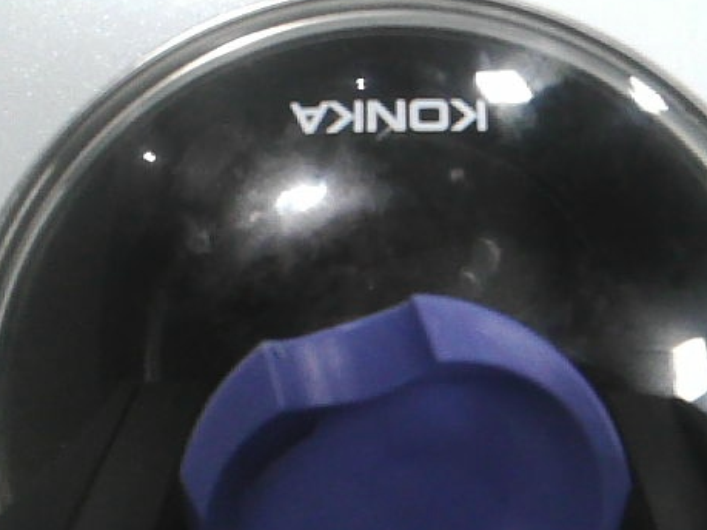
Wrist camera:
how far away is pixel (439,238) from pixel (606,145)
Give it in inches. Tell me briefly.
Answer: About 1.5 inches, straight-line.
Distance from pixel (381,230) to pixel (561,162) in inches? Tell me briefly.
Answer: Somewhere around 1.5 inches.
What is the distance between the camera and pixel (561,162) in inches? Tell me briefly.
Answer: Estimated at 5.9 inches.
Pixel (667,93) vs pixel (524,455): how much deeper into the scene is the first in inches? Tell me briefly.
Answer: That's about 2.6 inches.
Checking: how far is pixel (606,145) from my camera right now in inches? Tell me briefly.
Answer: Its depth is about 5.8 inches.
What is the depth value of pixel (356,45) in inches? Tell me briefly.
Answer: Its depth is about 5.9 inches.
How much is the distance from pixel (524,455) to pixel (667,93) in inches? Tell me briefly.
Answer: Around 3.9 inches.
